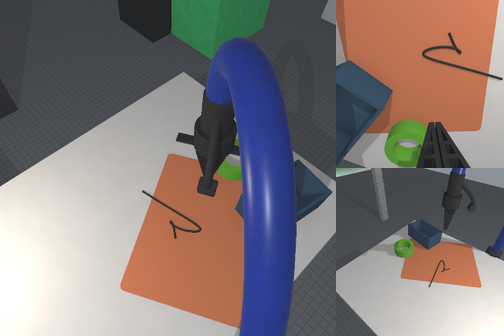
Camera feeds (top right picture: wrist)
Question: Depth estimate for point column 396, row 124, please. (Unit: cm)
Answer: 38 cm

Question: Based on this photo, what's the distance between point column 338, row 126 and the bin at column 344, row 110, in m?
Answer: 0.06 m

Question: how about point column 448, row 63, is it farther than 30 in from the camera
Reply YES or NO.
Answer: NO

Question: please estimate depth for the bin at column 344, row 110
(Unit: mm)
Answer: 377 mm

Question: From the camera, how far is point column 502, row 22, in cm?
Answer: 30 cm

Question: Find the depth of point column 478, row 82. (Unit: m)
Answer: 0.34 m

